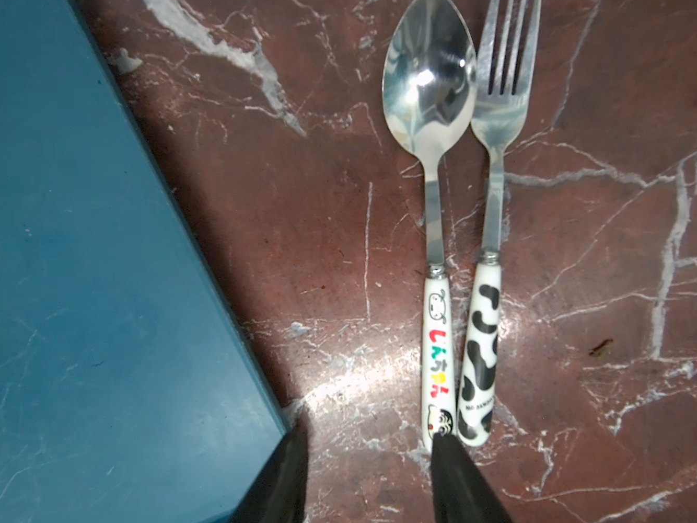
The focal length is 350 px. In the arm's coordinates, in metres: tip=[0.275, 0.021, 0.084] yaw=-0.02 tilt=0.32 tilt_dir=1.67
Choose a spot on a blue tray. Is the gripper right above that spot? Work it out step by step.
Blue tray: at (80, 427)
Where the gripper would land: (375, 340)
Offset right in the picture ≈ -0.147 m
Offset up in the picture ≈ -0.043 m
Picture right, in the arm's axes = (cos(yaw), sin(yaw)) = (cos(-0.02), sin(-0.02)) = (1.000, -0.020)
Picture up, in the arm's axes = (-sin(yaw), cos(yaw)) = (0.020, 1.000)
Move = offset right × picture right + offset up × picture up = -0.147 × (1.000, -0.020) + (-0.043) × (0.020, 1.000) = (-0.148, -0.040) m
Goal = tip + move = (0.275, 0.021) + (-0.148, -0.040) = (0.127, -0.019) m
Length of the move = √((-0.148)² + (-0.040)²) = 0.153 m
Lined up (within 0.02 m)? 0.153 ≥ 0.02, so no
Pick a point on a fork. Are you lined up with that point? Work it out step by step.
Fork: at (502, 89)
Where the gripper would land: (375, 340)
Offset right in the picture ≈ 0.052 m
Offset up in the picture ≈ 0.105 m
Picture right, in the arm's axes = (cos(yaw), sin(yaw)) = (cos(-0.02), sin(-0.02)) = (1.000, -0.020)
Picture up, in the arm's axes = (-sin(yaw), cos(yaw)) = (0.020, 1.000)
Move = offset right × picture right + offset up × picture up = 0.052 × (1.000, -0.020) + 0.105 × (0.020, 1.000) = (0.054, 0.104) m
Goal = tip + move = (0.275, 0.021) + (0.054, 0.104) = (0.329, 0.125) m
Length of the move = √(0.054² + 0.104²) = 0.117 m
Lined up (within 0.02 m)? 0.117 ≥ 0.02, so no
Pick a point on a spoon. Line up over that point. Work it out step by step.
Spoon: at (429, 74)
Where the gripper would land: (375, 340)
Offset right in the picture ≈ 0.020 m
Offset up in the picture ≈ 0.106 m
Picture right, in the arm's axes = (cos(yaw), sin(yaw)) = (cos(-0.02), sin(-0.02)) = (1.000, -0.020)
Picture up, in the arm's axes = (-sin(yaw), cos(yaw)) = (0.020, 1.000)
Move = offset right × picture right + offset up × picture up = 0.020 × (1.000, -0.020) + 0.106 × (0.020, 1.000) = (0.022, 0.106) m
Goal = tip + move = (0.275, 0.021) + (0.022, 0.106) = (0.297, 0.127) m
Length of the move = √(0.022² + 0.106²) = 0.108 m
Lined up already (within 0.02 m)? 0.108 ≥ 0.02, so no
